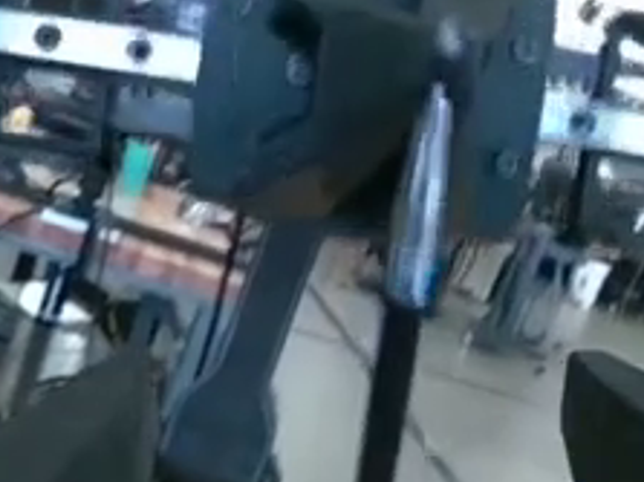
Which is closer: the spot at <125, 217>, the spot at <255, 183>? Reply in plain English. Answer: Of the spot at <125, 217> and the spot at <255, 183>, the shallower in depth is the spot at <255, 183>.
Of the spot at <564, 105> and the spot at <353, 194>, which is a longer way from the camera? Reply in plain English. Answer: In terms of distance to the camera, between the spot at <564, 105> and the spot at <353, 194> the larger belongs to the spot at <564, 105>.
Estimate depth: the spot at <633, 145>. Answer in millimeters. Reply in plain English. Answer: The estimated depth of the spot at <633, 145> from the camera is 220 millimeters.
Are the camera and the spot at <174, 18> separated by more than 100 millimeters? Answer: yes
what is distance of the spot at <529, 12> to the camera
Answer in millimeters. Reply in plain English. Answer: The camera is separated from the spot at <529, 12> by 195 millimeters.
